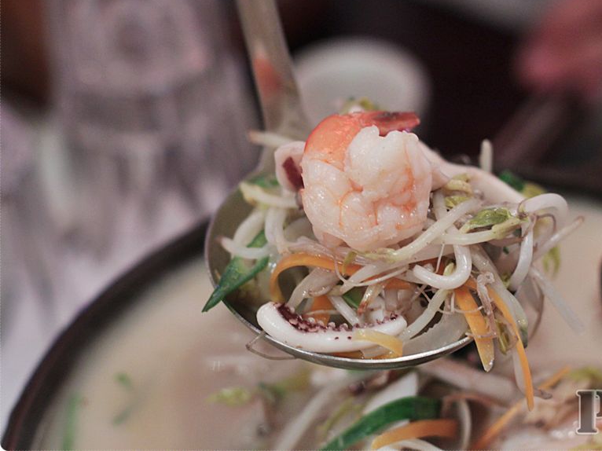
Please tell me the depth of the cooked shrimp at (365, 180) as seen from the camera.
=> The cooked shrimp at (365, 180) sits about 288 mm away.
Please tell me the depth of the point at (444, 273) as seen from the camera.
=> The point at (444, 273) sits about 300 mm away.
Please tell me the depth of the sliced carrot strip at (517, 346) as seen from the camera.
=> The sliced carrot strip at (517, 346) sits about 303 mm away.
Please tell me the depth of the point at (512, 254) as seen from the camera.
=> The point at (512, 254) sits about 312 mm away.
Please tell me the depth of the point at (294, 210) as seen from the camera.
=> The point at (294, 210) sits about 325 mm away.
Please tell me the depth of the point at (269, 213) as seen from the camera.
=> The point at (269, 213) sits about 326 mm away.
